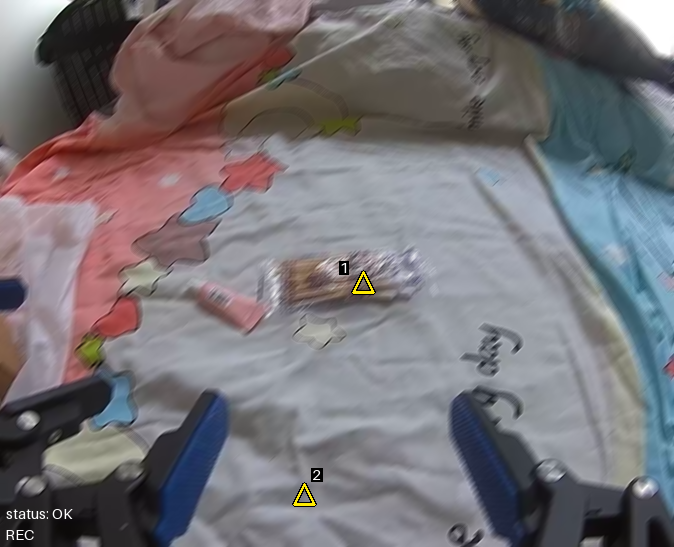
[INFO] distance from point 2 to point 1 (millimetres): 157
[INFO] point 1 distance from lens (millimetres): 274
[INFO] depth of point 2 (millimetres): 184
